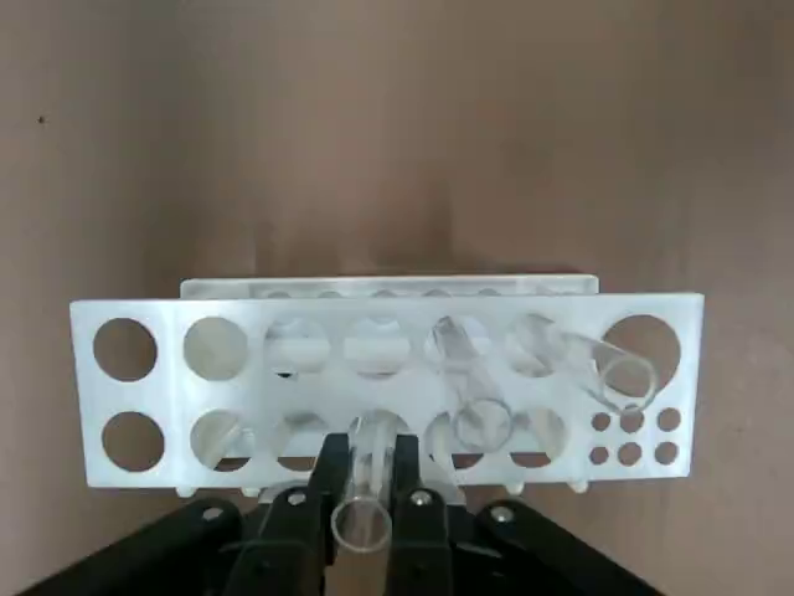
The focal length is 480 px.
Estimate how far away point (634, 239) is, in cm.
25.9
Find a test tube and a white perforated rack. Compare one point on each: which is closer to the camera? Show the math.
Test tube: at (360, 518), depth ≈ 11.9 cm
White perforated rack: at (271, 381), depth ≈ 16.9 cm
Comparison: 11.9 < 16.9
Closer: test tube
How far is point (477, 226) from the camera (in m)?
0.257
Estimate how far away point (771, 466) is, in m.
0.278
